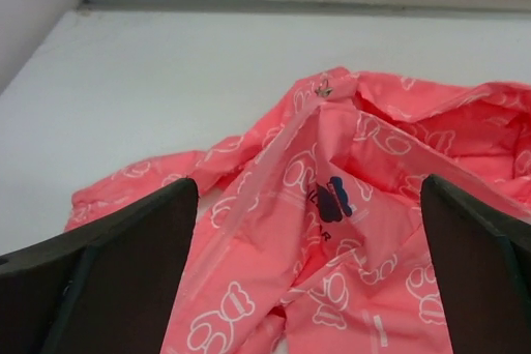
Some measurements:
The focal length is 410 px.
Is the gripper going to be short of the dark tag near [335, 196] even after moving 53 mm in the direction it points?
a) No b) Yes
b
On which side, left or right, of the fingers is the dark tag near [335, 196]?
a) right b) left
a
